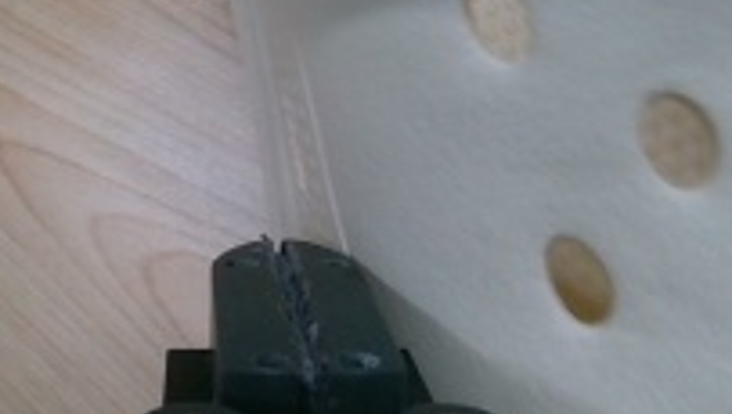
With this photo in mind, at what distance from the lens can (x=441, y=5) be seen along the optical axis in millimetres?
131

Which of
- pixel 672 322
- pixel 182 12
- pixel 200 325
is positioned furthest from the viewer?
pixel 182 12

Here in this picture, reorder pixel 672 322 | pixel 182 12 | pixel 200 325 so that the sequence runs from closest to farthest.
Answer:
pixel 672 322
pixel 200 325
pixel 182 12

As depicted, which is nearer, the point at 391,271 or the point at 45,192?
the point at 391,271

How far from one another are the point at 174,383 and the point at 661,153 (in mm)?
80

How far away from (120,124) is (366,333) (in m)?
0.096

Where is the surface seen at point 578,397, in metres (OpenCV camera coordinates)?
(0.030, 0.028, 0.121)

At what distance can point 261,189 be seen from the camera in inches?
6.07

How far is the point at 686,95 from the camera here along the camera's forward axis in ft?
0.416

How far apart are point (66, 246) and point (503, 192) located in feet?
0.276

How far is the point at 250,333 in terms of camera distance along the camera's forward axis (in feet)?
0.283

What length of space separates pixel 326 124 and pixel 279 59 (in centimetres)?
1.6

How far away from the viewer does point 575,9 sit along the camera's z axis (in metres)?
0.128

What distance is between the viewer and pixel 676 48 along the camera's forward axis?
0.127 metres

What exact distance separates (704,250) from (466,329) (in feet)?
0.114

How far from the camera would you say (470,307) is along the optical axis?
0.416 feet

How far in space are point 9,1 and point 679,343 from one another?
156 mm

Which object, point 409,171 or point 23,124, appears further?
point 23,124

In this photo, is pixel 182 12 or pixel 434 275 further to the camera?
pixel 182 12

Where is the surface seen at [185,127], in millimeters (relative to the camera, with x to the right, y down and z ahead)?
(-38, -17, 161)

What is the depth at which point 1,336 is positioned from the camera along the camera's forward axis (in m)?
0.143

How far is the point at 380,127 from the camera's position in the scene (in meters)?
0.133

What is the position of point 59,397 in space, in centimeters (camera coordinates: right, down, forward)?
(-5.7, 3.6, 13.8)
